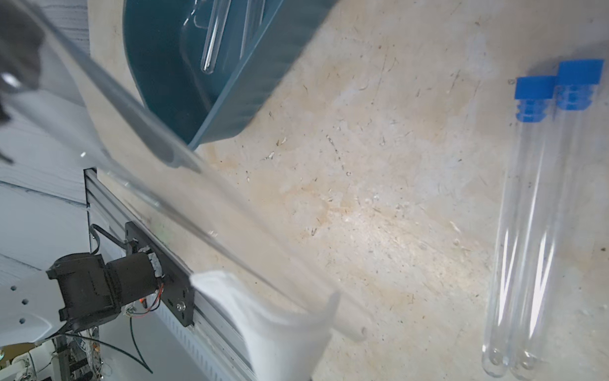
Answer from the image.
> How much distance separates the camera from pixel 352,1?
1: 9.1 centimetres
2: 14.4 centimetres
3: 22.8 centimetres
4: 5.8 centimetres
3: 22.8 centimetres
> For this photo, is pixel 502,40 or pixel 394,151 closer to the camera?
1: pixel 502,40
2: pixel 394,151
1: pixel 502,40
> dist pixel 352,1 to pixel 502,40?
1: 16.6 centimetres
2: 9.9 centimetres
3: 46.8 centimetres
4: 27.8 centimetres
2: 9.9 centimetres
> Find the distance between pixel 381,34 and the camera.
1: 21.9 centimetres
2: 90.4 centimetres
3: 35.2 centimetres
4: 56.4 centimetres
1: 21.9 centimetres
> Tell me the distance from the camera to pixel 578,5.
1: 59.0 centimetres
2: 15.8 centimetres
3: 114.0 centimetres
4: 30.6 centimetres
2: 15.8 centimetres
> Distance of pixel 499,342 from the lens?
1: 20.7 centimetres
2: 90.2 centimetres
3: 33.8 centimetres
4: 55.2 centimetres
1: 20.7 centimetres
